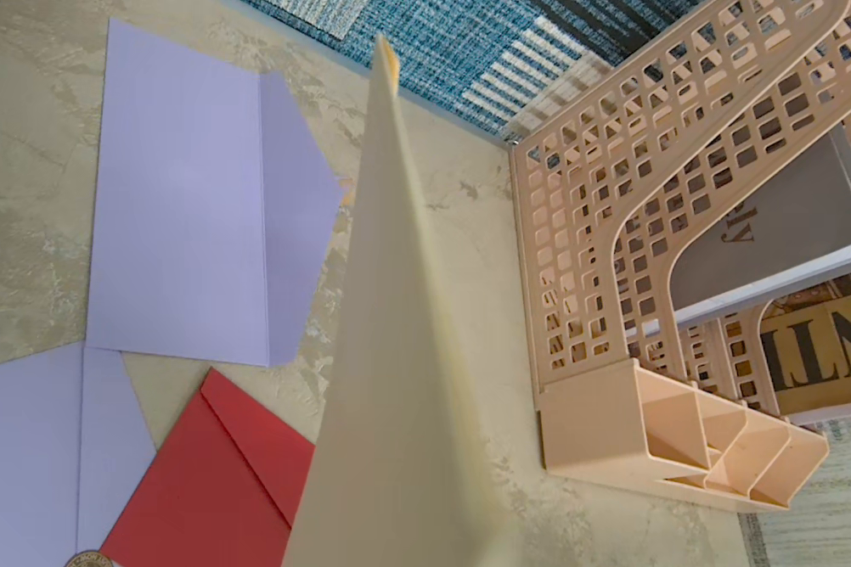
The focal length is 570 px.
Of the red envelope at (201, 531) and the purple envelope at (218, 188), the one sitting further away is the purple envelope.
The purple envelope at (218, 188) has a width of 150 millimetres.
